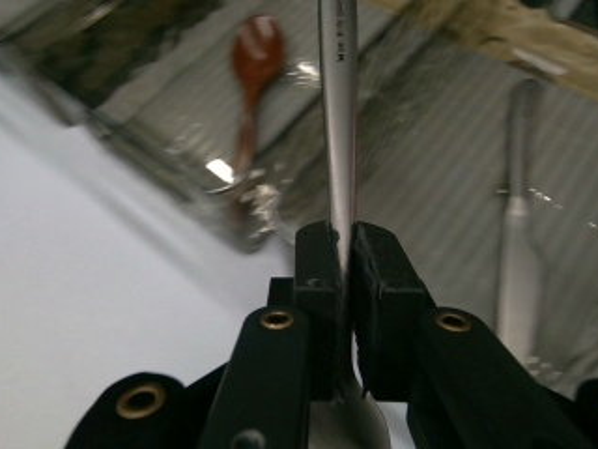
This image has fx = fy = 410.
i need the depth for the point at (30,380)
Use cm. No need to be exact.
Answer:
23cm
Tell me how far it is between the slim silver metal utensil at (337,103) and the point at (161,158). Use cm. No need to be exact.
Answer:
21cm
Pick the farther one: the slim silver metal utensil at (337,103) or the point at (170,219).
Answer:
the point at (170,219)
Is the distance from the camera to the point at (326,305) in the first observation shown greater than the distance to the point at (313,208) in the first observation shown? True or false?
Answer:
false
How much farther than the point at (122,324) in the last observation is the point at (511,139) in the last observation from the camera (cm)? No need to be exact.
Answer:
4cm
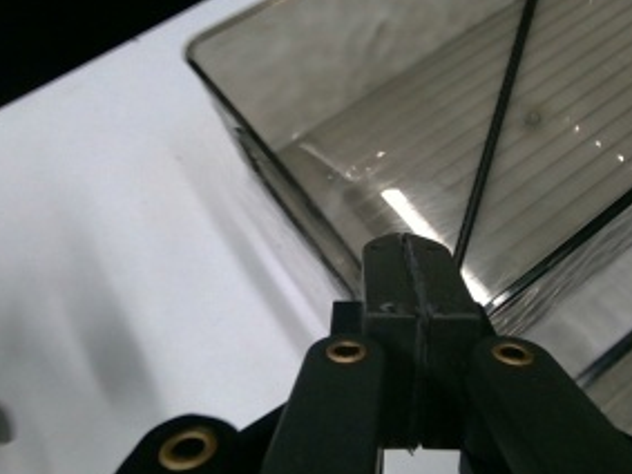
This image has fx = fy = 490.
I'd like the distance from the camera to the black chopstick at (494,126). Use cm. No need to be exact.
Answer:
24cm
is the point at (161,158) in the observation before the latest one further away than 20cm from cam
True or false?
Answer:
true
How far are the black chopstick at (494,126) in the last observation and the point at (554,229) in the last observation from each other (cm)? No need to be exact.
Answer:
6cm
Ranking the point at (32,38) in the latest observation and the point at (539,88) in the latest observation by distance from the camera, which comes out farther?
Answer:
the point at (32,38) in the latest observation
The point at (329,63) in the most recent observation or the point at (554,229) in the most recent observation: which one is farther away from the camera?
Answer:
the point at (329,63) in the most recent observation
